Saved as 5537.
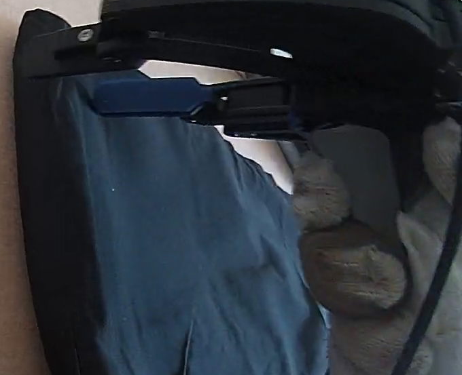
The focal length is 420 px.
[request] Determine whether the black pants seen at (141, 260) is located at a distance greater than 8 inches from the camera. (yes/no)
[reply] No
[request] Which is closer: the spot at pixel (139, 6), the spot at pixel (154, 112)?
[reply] Looks like the spot at pixel (139, 6).
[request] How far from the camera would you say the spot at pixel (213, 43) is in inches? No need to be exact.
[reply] Roughly 4 inches from the viewpoint.
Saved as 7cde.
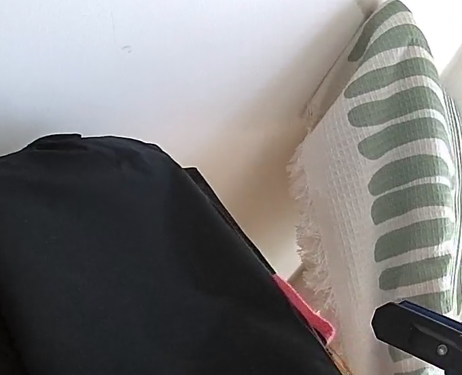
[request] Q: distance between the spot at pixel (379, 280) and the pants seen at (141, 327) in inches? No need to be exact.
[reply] approx 16 inches
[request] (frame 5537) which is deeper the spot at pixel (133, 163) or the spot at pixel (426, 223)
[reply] Looks like the spot at pixel (133, 163).
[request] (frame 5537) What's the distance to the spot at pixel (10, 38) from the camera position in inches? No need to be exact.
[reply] Approximately 8 inches.
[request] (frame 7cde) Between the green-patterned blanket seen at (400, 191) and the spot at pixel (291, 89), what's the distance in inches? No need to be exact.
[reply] Looks like 8 inches.
